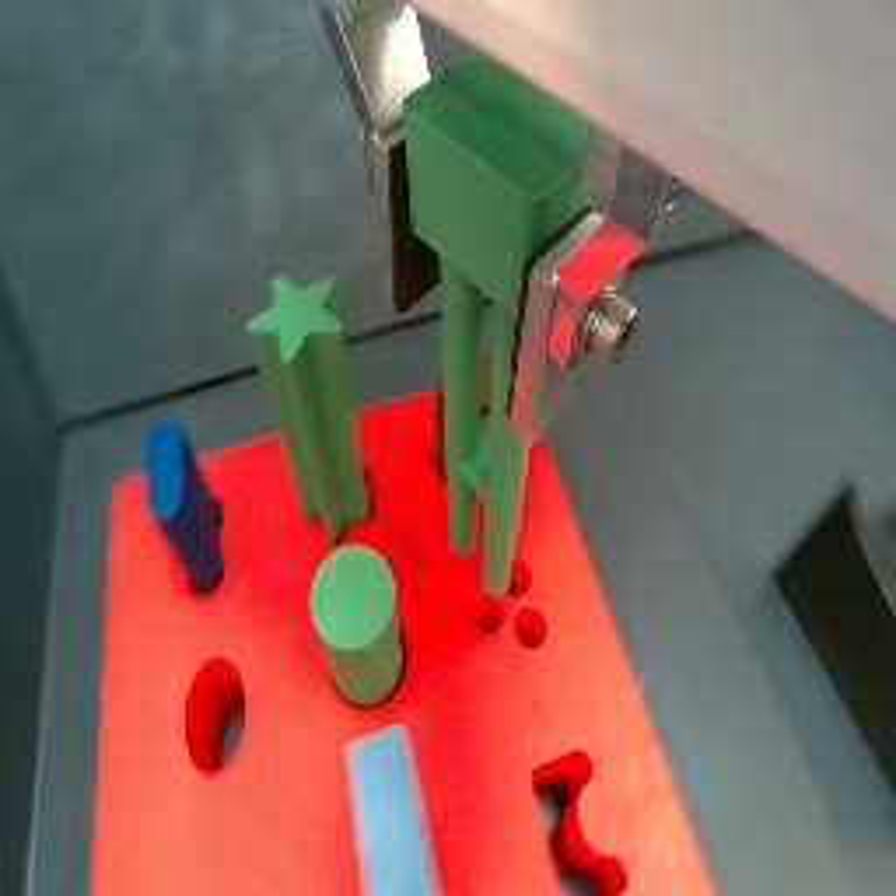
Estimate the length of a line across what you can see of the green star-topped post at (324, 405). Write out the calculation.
True span ≈ 3.2 cm
Edges: (279, 414), (351, 400)
Span in the image = √((351 − 279)² + (414 − 400)²) = 73 px
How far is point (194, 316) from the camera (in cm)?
37.4
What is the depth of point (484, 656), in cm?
24.9
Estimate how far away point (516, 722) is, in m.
0.237
